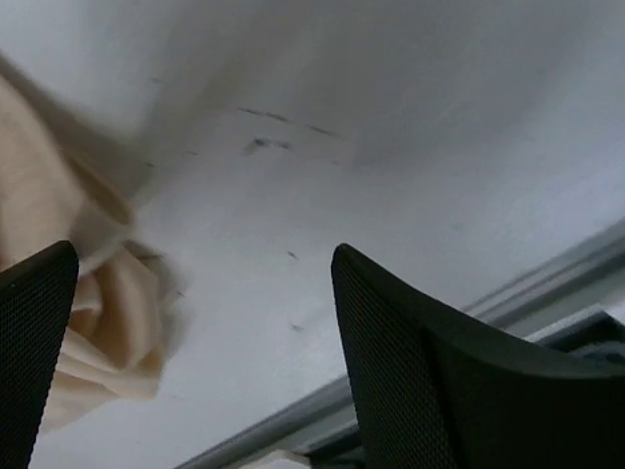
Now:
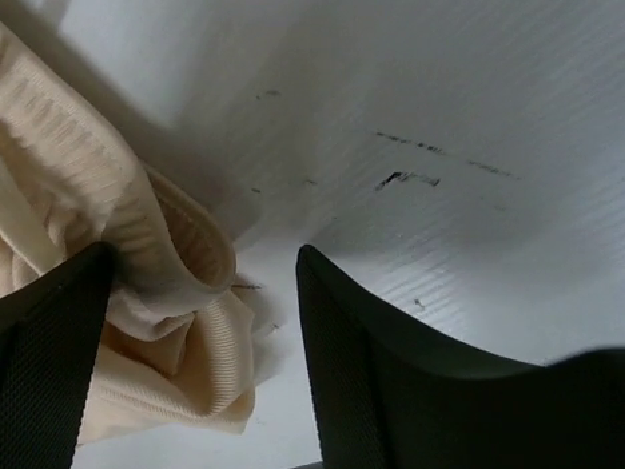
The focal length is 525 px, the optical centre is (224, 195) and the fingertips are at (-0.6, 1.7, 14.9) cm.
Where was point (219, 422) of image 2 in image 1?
[134, 378]
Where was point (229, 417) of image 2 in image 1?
[142, 374]
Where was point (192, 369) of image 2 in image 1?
[109, 331]
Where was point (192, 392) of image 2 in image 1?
[107, 351]
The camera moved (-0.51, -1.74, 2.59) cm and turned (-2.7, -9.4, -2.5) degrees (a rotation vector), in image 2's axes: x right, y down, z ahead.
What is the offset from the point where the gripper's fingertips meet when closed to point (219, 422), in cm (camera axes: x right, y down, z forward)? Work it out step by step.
Same point in image 1: (134, 378)
Lens distortion: small
With the camera's turn undone = (134, 378) rotated by (2.7, 9.4, 2.5) degrees = (215, 346)
Parallax in y = 346 - 422 = -76 px
Pixels from centre = 346 - 195 = 151 px
Depth = (focal length · move down - pixels from centre · move ahead) / parallax = (525 · (-1.74) - 151 · 2.59) / (-76) = (-913.5 - 391.09) / (-76) = -1304.59 / (-76) = 17.2 cm
Right of the camera = (x - centre x) · depth / focal length = (219 - 224) · 17.2 / 525 = -0.2 cm
Down from the camera = (y - centre y) · depth / focal length = (422 - 195) · 17.2 / 525 = 7.4 cm
Offset = (right, down, depth) - fingertips = (-0.2, 7.4, 17.2) - (-0.6, 1.7, 14.9) = (0.4, 5.7, 2.3) cm
Between the fingers? no
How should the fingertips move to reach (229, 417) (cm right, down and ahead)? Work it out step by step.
Same point in image 1: (142, 374)
Lens distortion: small
With the camera's turn undone = (142, 374) rotated by (2.7, 9.4, 2.5) degrees = (222, 343)
Parallax in y = 343 - 417 = -74 px
Pixels from centre = 343 - 195 = 148 px
Depth = (focal length · move down - pixels from centre · move ahead) / parallax = (525 · (-1.74) - 148 · 2.59) / (-74) = (-913.5 - 383.32) / (-74) = -1296.82 / (-74) = 17.5 cm
Right of the camera = (x - centre x) · depth / focal length = (229 - 224) · 17.5 / 525 = 0.2 cm
Down from the camera = (y - centre y) · depth / focal length = (417 - 195) · 17.5 / 525 = 7.4 cm
Offset = (right, down, depth) - fingertips = (0.2, 7.4, 17.5) - (-0.6, 1.7, 14.9) = (0.8, 5.7, 2.6) cm
Between the fingers? no
